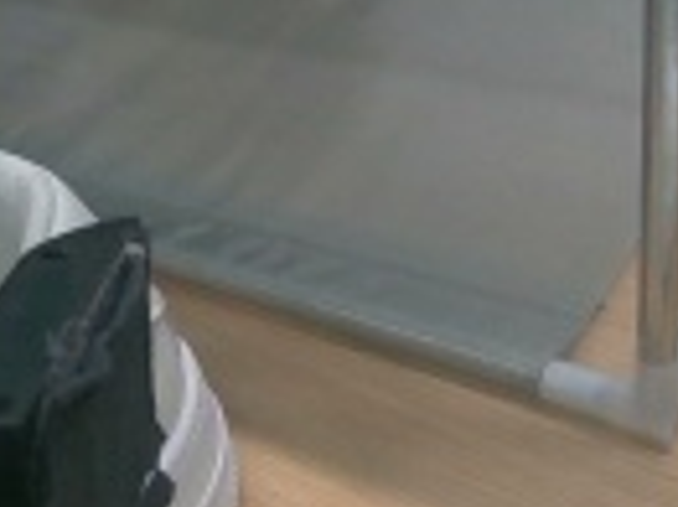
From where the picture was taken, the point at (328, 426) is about 30.2 centimetres away.
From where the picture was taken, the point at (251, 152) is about 40.3 centimetres away.
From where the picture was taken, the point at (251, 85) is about 43.8 centimetres away.
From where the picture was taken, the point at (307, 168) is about 39.0 centimetres away.
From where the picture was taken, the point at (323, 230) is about 36.2 centimetres away.
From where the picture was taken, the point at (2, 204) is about 24.1 centimetres away.
